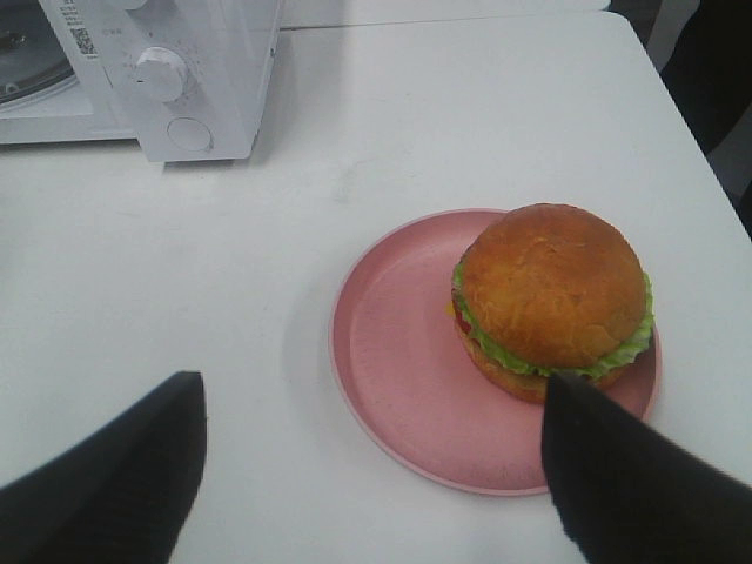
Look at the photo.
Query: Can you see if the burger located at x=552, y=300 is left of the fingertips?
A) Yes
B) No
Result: B
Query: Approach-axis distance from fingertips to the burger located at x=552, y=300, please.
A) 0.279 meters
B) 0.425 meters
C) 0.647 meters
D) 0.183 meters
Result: D
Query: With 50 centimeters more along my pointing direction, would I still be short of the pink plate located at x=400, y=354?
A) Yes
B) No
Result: B
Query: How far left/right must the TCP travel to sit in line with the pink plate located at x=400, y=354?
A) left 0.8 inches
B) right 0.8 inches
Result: B
